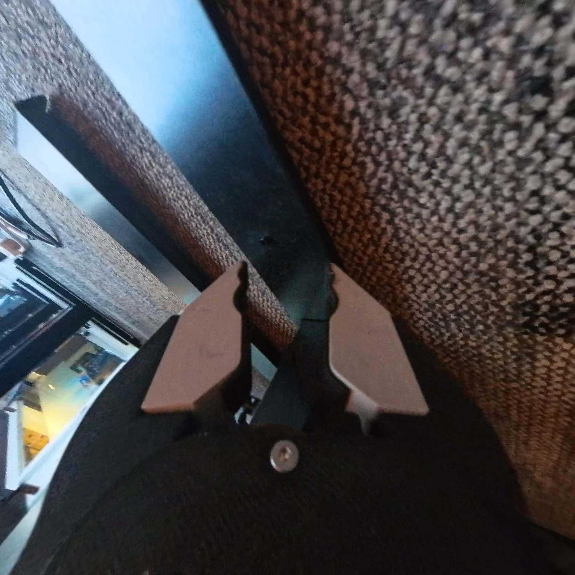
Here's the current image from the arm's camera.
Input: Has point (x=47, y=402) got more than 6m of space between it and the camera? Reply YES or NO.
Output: NO
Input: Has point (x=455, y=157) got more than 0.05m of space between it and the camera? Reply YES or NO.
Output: YES
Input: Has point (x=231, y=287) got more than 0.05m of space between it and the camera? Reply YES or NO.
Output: YES
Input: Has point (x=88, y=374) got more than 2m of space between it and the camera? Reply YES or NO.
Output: YES
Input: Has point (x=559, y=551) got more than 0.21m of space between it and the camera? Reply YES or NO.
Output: YES
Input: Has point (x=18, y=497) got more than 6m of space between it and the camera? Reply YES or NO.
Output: NO
